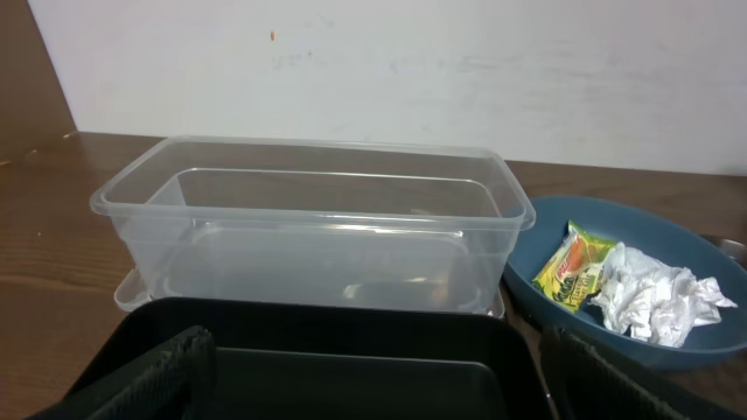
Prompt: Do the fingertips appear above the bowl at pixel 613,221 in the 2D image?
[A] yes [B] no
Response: [B]

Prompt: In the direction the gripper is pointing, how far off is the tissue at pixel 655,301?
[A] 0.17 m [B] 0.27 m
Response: [A]

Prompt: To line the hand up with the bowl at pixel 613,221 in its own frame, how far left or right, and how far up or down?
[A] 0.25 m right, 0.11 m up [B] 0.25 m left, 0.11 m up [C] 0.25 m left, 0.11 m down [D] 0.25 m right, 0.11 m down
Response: [D]

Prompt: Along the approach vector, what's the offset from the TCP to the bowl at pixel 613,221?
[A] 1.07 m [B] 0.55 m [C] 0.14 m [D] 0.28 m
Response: [D]

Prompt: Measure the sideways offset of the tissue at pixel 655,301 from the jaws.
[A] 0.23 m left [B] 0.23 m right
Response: [B]

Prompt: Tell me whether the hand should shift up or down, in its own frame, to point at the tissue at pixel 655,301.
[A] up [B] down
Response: [B]

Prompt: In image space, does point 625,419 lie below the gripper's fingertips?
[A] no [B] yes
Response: [B]

